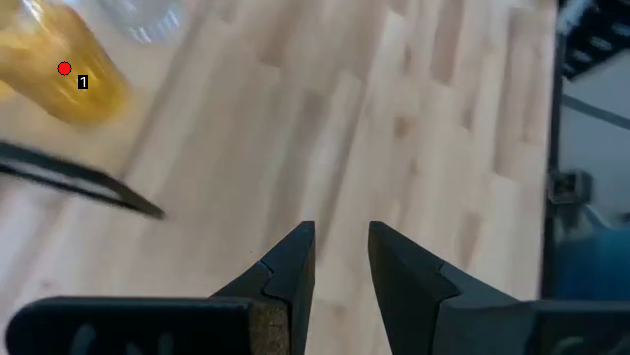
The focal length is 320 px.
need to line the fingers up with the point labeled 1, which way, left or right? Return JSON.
{"value": "left"}
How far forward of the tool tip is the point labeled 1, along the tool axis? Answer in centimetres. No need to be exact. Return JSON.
{"value_cm": 11}
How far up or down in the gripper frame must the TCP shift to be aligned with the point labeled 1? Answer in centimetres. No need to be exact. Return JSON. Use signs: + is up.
{"up_cm": 5}
